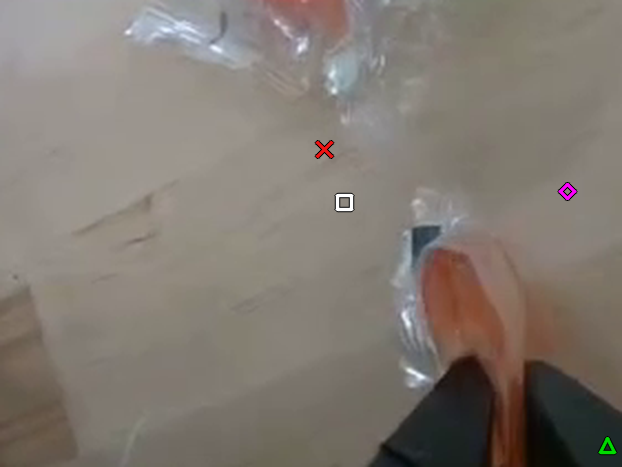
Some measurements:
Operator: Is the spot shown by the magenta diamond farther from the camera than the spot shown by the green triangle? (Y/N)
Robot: Y.
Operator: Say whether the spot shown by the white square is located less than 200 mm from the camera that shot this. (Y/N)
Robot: Y.
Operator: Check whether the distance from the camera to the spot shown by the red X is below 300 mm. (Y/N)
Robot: Y.
